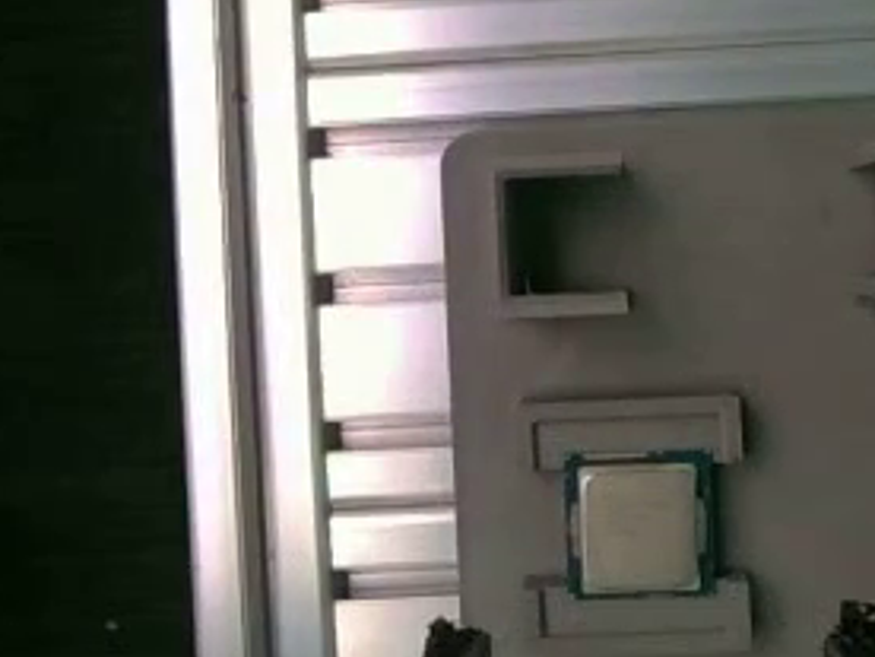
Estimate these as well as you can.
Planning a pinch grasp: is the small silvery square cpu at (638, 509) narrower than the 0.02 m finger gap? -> No
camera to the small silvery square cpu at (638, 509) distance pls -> 0.319 m
